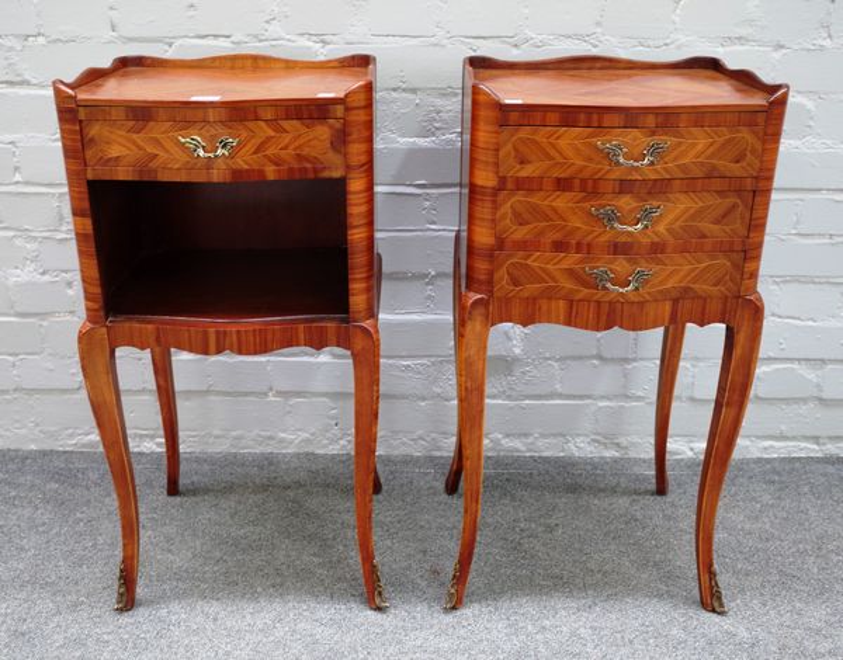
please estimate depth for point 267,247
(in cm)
Looks like 205.9 centimeters.

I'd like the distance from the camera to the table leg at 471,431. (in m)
About 1.866 meters.

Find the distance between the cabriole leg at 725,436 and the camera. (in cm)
188.6 centimeters or so.

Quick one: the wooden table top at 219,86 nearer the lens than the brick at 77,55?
Yes.

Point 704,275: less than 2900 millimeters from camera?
Yes.

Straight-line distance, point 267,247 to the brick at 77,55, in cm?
Somewhere around 41.2 centimeters.

